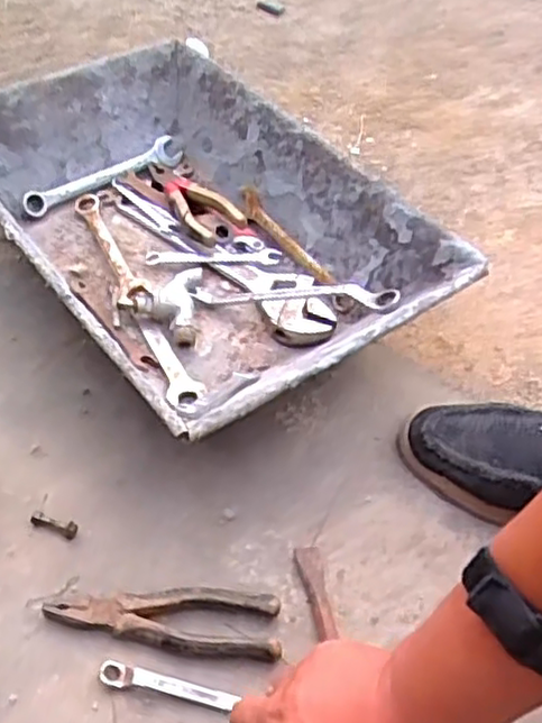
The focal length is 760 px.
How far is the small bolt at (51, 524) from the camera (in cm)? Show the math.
Opposite edges: (31, 514), (77, 533)
Physical span across the view ≈ 3.8 cm
Span in pixels = √((77 - 31)² + (533 - 514)²) = 50 px
Distance from the camera = focal length × physical span / span in pixels = 760 × 3.8 / 50 = 57.8 cm
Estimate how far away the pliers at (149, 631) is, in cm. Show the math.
Opposite edges: (44, 602), (272, 617)
Physical span across the view ≈ 16.3 cm
Span in pixels = √((272 - 44)² + (617 - 602)²) = 228 px
Distance from the camera = focal length × physical span / span in pixels = 760 × 16.3 / 228 = 54.3 cm
